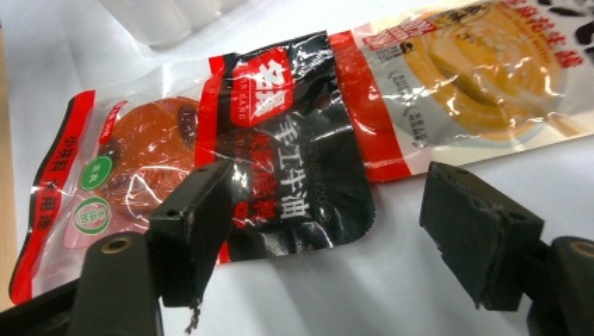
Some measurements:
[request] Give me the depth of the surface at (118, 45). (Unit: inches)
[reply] ~9.1 in
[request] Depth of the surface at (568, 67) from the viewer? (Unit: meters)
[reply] ~0.110 m
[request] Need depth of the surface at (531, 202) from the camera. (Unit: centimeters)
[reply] ~10.5 cm
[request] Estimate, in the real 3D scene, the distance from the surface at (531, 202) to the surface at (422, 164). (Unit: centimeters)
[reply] ~3.8 cm
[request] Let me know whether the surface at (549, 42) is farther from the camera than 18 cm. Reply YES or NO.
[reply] NO
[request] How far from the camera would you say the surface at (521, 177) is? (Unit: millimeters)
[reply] ~109 mm
